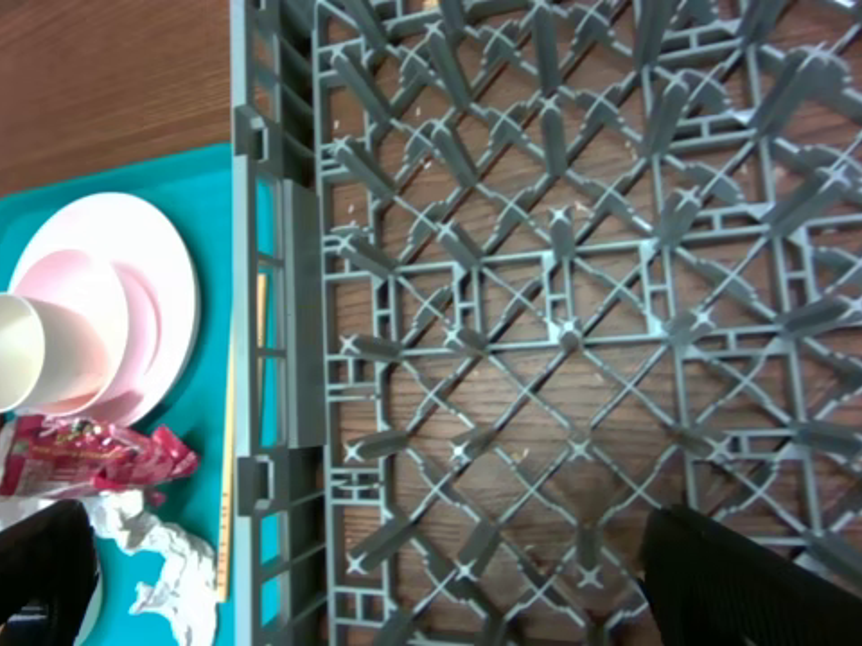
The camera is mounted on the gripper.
(1) whats the distance gripper tips -> the shiny red snack wrapper
A: 37.5 centimeters
B: 7.4 centimeters
C: 12.7 centimeters
D: 21.8 centimeters
Solution: A
(2) In 3D, how far are the fingertips from the teal tray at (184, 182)?
A: 20.4 centimeters
B: 81.6 centimeters
C: 40.8 centimeters
Solution: C
